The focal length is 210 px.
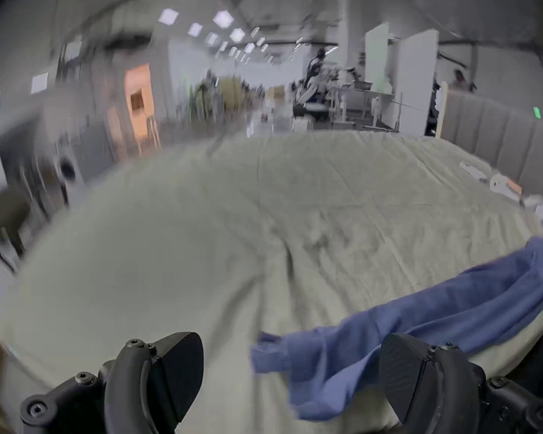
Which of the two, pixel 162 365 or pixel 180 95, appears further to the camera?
pixel 180 95

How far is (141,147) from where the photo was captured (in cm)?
425.8

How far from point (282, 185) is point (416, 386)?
47.4cm

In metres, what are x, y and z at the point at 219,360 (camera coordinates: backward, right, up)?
(-0.187, -0.060, -0.151)

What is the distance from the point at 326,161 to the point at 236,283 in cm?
48.1

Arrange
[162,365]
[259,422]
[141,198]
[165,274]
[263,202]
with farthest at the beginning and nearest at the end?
[141,198] → [263,202] → [165,274] → [259,422] → [162,365]

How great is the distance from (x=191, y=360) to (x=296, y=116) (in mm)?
4304

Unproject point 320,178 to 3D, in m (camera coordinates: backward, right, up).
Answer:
(-0.523, 0.122, 0.101)

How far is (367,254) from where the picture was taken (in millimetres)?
294

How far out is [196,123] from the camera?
5321 millimetres

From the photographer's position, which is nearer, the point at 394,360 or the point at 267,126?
the point at 394,360

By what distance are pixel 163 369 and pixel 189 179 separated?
0.600 m

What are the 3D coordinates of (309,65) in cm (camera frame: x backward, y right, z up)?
(-333.8, 64.2, 290.8)

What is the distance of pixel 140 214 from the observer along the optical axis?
46.9cm

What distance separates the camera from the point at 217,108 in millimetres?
5476

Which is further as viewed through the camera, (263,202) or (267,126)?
(267,126)

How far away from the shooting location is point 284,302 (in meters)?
0.242

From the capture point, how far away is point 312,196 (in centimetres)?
44.7

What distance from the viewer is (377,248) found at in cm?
30.1

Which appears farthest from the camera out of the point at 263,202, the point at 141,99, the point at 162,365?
the point at 141,99

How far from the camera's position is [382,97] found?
350.2 cm

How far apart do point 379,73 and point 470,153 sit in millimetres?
3384

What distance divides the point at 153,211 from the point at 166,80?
281.30 inches
